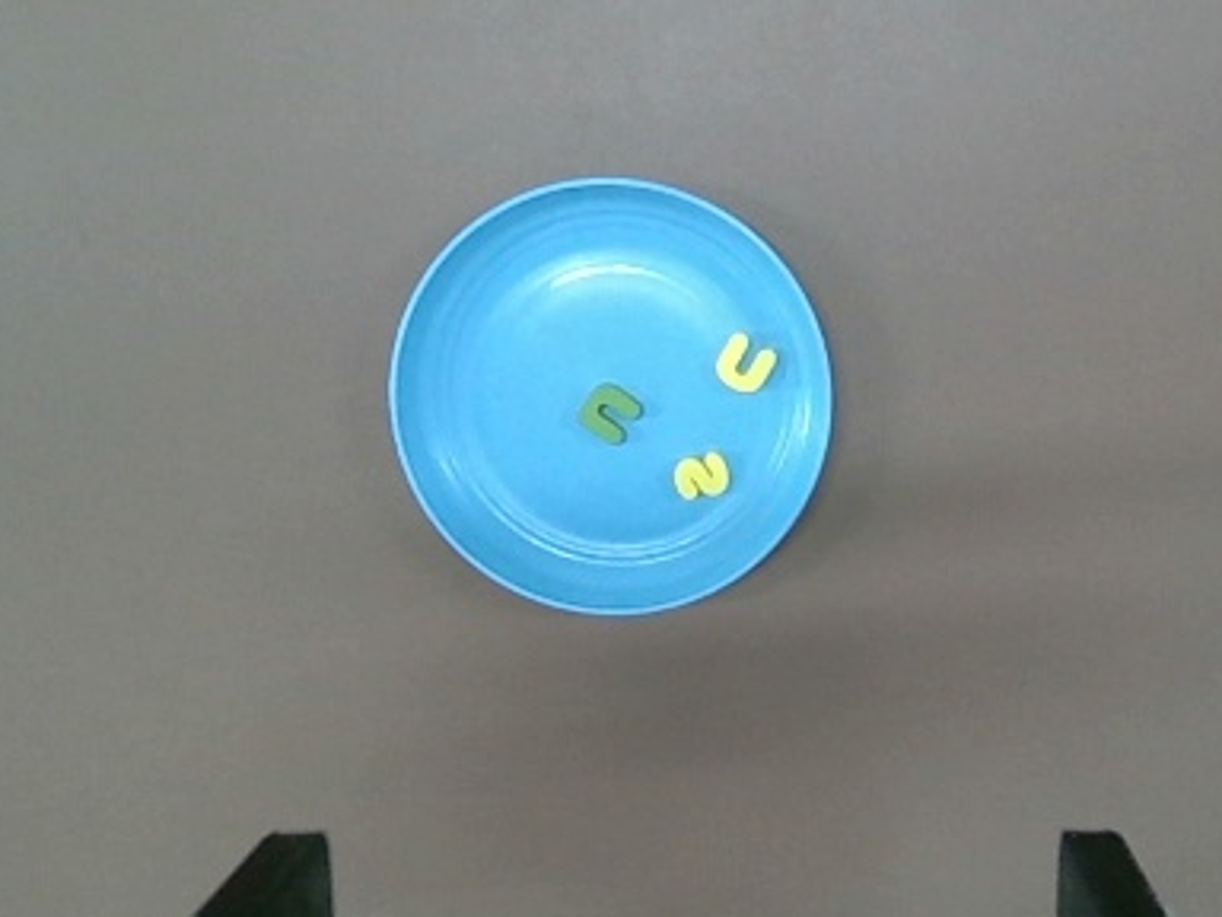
Q1. Is the blue plate more than 40 cm in width? Return a boolean.
A1. False

Q2. From this vantage point, how far off is the blue plate?
A2. 57.3 cm.

